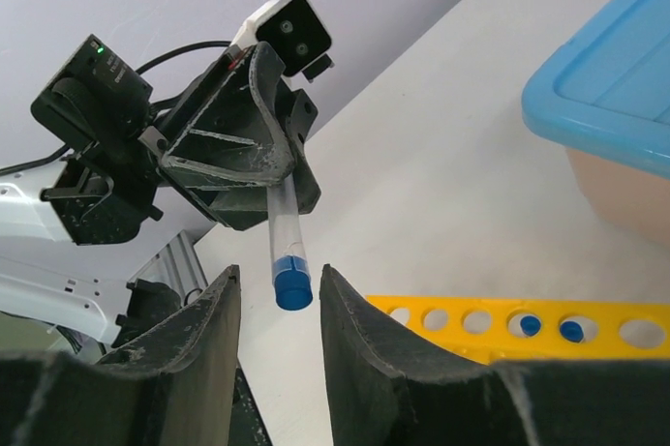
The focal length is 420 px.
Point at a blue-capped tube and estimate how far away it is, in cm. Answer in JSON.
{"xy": [289, 260], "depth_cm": 14.5}
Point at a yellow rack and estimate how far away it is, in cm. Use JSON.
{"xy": [473, 326], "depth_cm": 32.6}
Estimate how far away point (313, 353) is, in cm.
48.9
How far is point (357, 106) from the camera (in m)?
0.73
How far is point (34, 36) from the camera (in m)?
0.59
